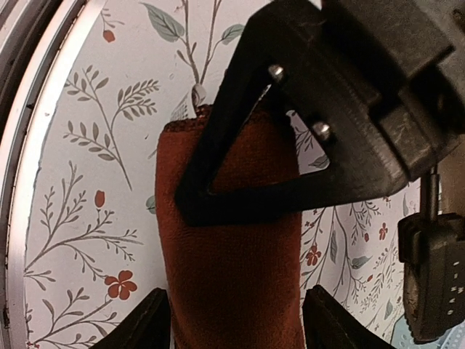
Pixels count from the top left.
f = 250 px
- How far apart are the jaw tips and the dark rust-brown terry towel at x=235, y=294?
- 0.3 inches
